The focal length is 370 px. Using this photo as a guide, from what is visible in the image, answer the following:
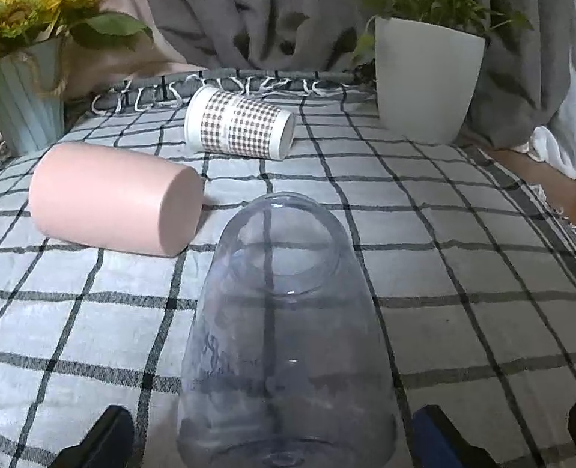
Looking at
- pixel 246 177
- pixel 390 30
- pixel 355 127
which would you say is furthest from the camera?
pixel 355 127

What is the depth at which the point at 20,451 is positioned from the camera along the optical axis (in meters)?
0.11

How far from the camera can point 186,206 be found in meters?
0.23

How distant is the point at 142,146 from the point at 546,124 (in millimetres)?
588

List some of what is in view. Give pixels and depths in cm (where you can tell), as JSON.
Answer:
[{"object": "clear cup", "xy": [286, 345]}, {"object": "plaid tablecloth", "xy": [488, 285], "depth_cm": 21.5}]

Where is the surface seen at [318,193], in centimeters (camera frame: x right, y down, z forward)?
(2.5, -3.4, 30.4)

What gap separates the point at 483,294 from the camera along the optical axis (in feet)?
0.68

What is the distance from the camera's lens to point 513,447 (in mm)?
122

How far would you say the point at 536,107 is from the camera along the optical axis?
16.55 inches

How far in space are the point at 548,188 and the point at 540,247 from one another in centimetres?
19.4

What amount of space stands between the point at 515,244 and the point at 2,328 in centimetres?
37.2

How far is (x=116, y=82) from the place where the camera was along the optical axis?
1.819 feet

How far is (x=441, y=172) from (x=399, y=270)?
0.18 m

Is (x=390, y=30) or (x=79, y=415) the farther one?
(x=390, y=30)

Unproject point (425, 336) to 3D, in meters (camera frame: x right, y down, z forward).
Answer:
(0.073, 0.051, 0.178)

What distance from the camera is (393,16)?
1.212 feet

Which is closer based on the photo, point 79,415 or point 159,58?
point 79,415

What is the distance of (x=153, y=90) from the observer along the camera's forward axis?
21.56 inches
